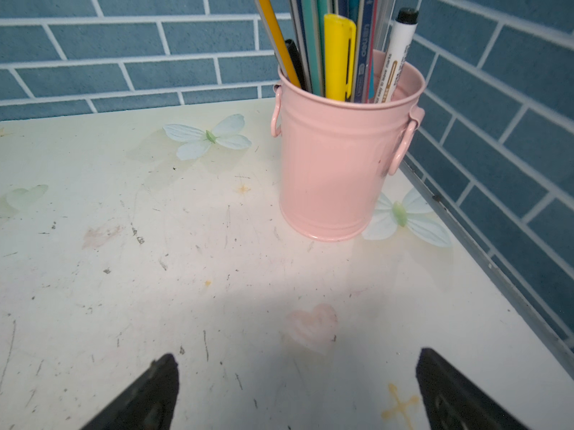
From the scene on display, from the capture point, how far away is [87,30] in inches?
12.29

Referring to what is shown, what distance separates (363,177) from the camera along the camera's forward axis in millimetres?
172

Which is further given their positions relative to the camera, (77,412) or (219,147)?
(219,147)

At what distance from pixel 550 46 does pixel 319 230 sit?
232 millimetres

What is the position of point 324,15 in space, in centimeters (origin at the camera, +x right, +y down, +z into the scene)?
(1.9, -9.4, 12.5)

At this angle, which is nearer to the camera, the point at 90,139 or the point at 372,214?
the point at 372,214

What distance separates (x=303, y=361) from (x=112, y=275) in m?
0.162

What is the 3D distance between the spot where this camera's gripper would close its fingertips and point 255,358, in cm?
7.7

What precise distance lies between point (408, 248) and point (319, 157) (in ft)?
0.406

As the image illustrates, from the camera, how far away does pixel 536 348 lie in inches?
6.59

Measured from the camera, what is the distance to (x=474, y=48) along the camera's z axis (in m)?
0.257

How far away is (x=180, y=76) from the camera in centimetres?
36.3

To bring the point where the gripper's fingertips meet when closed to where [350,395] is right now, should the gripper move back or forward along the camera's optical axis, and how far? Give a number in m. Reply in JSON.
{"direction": "forward", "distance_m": 0.053}

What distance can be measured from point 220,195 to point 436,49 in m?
0.311

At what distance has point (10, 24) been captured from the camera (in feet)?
0.979

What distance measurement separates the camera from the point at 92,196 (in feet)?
0.821

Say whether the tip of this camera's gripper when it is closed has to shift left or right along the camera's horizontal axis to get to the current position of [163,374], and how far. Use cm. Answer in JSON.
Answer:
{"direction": "left", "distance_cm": 4.6}

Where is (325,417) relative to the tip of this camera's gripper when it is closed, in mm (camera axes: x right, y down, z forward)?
(21, 58, 45)

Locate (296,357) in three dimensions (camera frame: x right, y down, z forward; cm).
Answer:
(0.6, 8.9, 15.9)

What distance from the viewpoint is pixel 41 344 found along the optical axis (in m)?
0.162

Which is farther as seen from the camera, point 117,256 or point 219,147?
point 219,147

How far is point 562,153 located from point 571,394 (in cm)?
16.9

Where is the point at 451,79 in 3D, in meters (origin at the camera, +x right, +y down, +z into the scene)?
(0.195, -0.150, 0.287)

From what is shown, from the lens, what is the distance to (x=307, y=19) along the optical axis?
0.128 meters

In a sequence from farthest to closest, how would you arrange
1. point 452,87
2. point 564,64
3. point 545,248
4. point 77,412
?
point 452,87
point 545,248
point 564,64
point 77,412

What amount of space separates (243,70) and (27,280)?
1.107 feet

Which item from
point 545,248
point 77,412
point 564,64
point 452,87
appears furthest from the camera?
point 452,87
